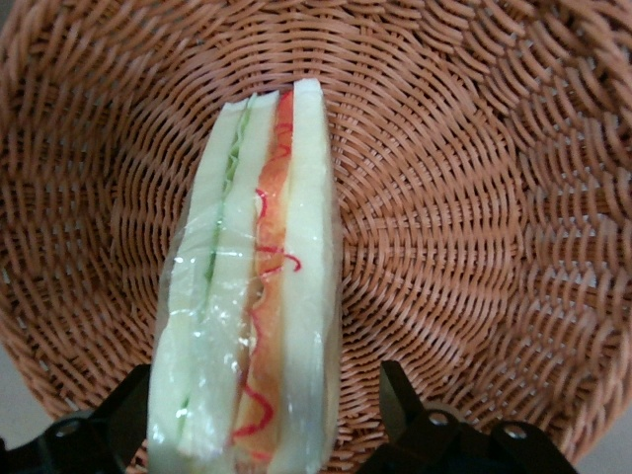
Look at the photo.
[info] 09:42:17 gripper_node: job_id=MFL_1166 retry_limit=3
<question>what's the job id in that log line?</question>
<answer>the job id is MFL_1166.</answer>
<question>Give me the depth of point (454,275). I need it in metres. Digits only.</question>
<answer>0.190</answer>
<question>does the camera sit more than 0.25 metres from point (480,379)
(yes/no)</question>
<answer>No</answer>
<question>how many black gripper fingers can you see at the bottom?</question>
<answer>two</answer>
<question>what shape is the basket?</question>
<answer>round, like a bowl</answer>
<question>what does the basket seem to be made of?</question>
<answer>woven wicker or rattan</answer>
<question>Can you tell how far the sandwich seen at (252,295) is from the camera? I need it in metres. Digits only.</question>
<answer>0.113</answer>
<question>How far back from the lens is point (612,266)? I need it in metres. Digits only.</question>
<answer>0.149</answer>
